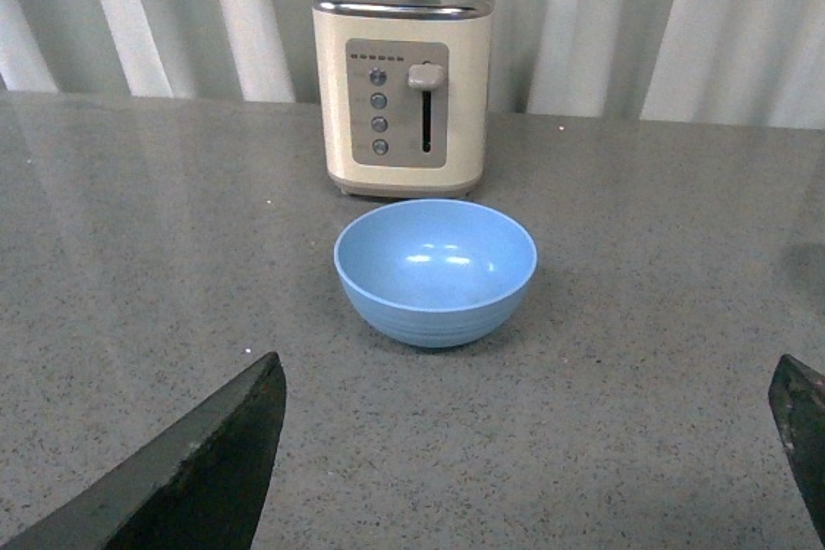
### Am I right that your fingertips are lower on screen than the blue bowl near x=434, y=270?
yes

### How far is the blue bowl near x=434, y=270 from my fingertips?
0.348 meters

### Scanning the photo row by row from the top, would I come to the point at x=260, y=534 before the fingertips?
no

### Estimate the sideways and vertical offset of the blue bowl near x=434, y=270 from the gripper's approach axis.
left: 0.034 meters / down: 0.167 meters

